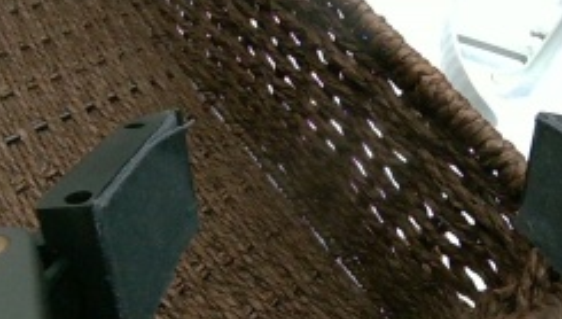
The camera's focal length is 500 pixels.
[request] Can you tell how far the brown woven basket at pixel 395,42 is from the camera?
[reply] 5.0 in
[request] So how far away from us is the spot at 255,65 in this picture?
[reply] 8.1 in
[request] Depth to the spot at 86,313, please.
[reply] 3.2 in
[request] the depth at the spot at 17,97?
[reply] 9.9 in
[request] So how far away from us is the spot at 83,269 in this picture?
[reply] 3.1 in
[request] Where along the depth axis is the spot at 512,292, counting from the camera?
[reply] 4.1 in
